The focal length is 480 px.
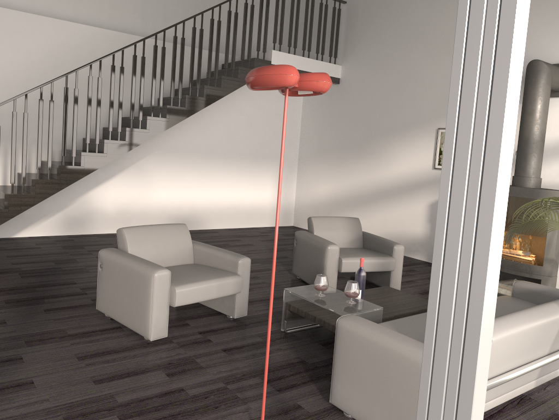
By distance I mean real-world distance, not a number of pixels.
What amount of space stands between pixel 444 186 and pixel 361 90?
23.4 ft

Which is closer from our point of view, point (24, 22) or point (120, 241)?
point (120, 241)

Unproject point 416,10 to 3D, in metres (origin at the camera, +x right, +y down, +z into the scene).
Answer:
(2.04, -2.70, 7.22)

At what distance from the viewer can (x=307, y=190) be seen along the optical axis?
918cm

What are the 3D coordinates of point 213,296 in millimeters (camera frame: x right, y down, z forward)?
(-502, 803, 3692)

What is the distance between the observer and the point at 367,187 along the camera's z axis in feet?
26.1

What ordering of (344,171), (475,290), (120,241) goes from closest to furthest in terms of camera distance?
(475,290) < (120,241) < (344,171)

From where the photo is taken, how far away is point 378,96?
780 centimetres

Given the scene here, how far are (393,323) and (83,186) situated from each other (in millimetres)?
5475

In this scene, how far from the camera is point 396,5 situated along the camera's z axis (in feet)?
24.7

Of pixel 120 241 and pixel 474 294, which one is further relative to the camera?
pixel 120 241

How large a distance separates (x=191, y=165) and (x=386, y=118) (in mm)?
3256

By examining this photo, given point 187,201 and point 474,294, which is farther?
point 187,201

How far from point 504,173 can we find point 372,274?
452 cm

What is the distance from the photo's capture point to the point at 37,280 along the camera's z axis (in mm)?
4722

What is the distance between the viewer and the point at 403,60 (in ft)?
24.3

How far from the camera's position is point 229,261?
4.02 meters

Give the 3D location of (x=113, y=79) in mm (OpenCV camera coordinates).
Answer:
(-2119, -1433, 6187)

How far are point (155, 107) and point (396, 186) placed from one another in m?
3.80

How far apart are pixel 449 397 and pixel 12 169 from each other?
18.7 ft

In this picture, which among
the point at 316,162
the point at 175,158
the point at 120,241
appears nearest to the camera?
the point at 120,241

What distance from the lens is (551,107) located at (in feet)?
18.6

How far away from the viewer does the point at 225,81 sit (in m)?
7.16
